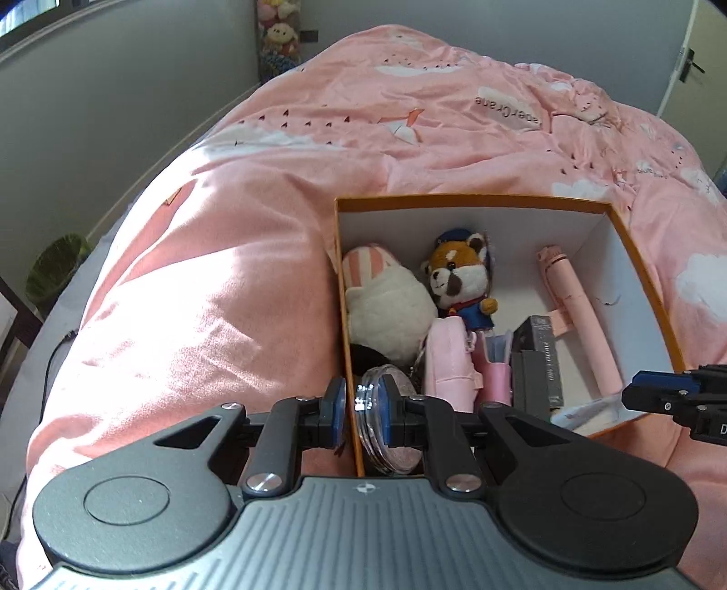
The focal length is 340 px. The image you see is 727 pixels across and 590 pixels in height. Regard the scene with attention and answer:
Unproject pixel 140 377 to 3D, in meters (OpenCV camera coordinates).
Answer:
(-0.130, 0.043, 0.162)

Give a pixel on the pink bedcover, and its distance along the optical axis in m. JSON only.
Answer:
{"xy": [227, 281], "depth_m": 0.219}

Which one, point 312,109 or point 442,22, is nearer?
point 312,109

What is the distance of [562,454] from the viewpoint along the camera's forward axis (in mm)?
61

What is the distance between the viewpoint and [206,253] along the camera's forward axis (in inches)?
9.55

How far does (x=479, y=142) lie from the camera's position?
1.676ft

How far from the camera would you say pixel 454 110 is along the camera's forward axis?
1.920ft

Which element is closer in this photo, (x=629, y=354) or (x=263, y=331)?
(x=263, y=331)

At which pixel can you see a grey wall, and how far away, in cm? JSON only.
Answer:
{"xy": [113, 113], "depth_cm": 90.5}

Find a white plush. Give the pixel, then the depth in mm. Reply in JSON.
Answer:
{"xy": [386, 313], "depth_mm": 274}

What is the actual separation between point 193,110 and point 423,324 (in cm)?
175.4

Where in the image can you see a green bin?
(56, 267)

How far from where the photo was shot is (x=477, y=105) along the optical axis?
0.587 m

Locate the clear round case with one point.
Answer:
[370, 424]

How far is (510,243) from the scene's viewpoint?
0.341 meters

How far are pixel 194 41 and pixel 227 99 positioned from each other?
0.490 m

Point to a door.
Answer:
(690, 68)

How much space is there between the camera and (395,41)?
869 millimetres

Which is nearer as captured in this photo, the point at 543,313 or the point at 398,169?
the point at 543,313

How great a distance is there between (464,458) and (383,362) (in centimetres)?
20.7

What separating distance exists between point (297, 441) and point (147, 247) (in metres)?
0.252

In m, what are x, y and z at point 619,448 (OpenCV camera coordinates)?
(0.267, 0.153, 0.257)

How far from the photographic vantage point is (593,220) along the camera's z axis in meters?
0.311
